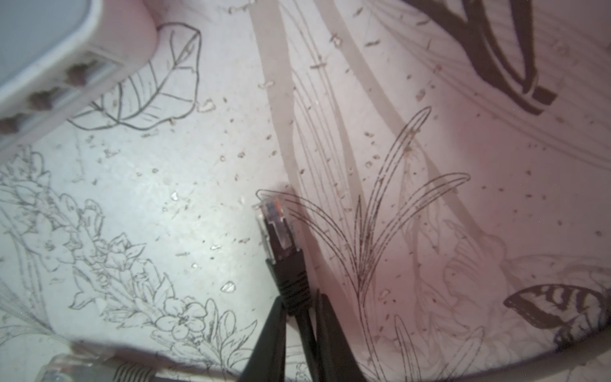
Is the ports near (x=77, y=71) nearer to the point the photo was taken from than the point at (x=492, y=255)?
1) No
2) Yes
2) Yes
How far back from the lens is the point at (x=281, y=235)?
1) 8.7 cm
2) 1.9 cm
3) 4.1 cm
4) 0.9 cm
1) 8.7 cm
Please compute the straight-line distance between the point at (x=239, y=43) and the ports near (x=77, y=71).
1) 4.9 cm
2) 6.9 cm
3) 9.9 cm
1) 4.9 cm
For my depth test, please say which of the point at (x=417, y=365) and the point at (x=239, y=43) is the farther object.
1) the point at (x=239, y=43)
2) the point at (x=417, y=365)
2) the point at (x=417, y=365)
please estimate depth for the point at (x=129, y=347)
1) 10.1 cm
2) 4.6 cm
1) 10.1 cm
